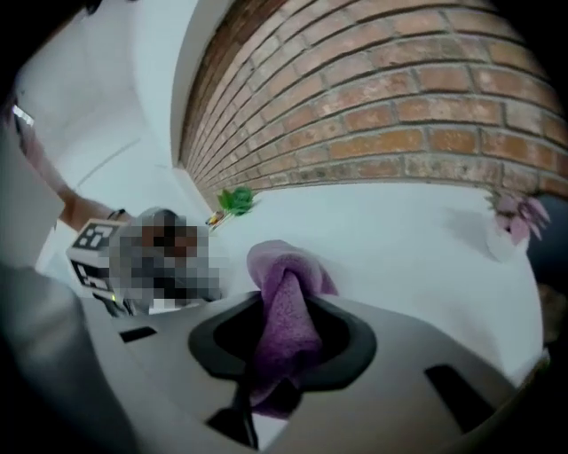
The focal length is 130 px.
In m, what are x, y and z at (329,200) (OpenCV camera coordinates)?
(0.113, -0.058, 0.317)

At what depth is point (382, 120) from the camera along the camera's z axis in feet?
0.662

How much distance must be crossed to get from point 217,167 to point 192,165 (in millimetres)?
763

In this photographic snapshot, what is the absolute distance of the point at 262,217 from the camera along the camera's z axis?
393 millimetres

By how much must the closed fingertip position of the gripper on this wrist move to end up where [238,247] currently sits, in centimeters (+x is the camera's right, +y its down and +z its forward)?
(-10.0, 0.2, 19.7)

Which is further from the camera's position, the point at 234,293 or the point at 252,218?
the point at 252,218

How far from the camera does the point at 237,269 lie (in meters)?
0.241

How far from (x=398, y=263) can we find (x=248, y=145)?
62.8cm

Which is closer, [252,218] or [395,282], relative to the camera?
[395,282]

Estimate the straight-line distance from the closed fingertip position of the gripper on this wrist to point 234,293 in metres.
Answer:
0.124

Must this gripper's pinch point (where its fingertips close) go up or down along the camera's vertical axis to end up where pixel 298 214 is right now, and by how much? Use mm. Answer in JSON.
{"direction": "up", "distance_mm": 78}

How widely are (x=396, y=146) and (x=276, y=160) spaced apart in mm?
386

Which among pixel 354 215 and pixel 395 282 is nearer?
pixel 395 282

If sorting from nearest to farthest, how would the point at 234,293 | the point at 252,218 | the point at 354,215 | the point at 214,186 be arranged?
the point at 234,293 → the point at 354,215 → the point at 252,218 → the point at 214,186

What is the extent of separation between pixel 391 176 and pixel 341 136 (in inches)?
6.18

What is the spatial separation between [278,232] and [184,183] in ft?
7.142

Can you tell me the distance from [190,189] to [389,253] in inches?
93.41

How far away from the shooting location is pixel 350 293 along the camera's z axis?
0.129 m

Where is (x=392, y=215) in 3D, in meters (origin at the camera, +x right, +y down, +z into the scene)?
(0.185, -0.014, 0.191)

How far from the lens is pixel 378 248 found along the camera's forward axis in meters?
0.158

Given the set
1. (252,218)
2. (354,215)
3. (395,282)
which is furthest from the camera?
(252,218)

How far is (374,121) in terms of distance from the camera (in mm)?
215

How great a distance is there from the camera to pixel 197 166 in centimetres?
116.1

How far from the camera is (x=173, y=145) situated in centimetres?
97.4

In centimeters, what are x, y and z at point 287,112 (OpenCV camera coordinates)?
(1.0, -32.9, 32.4)

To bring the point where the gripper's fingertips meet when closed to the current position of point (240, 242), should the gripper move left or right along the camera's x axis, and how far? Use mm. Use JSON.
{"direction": "left", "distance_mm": 102}

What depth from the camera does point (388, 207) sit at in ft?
0.695
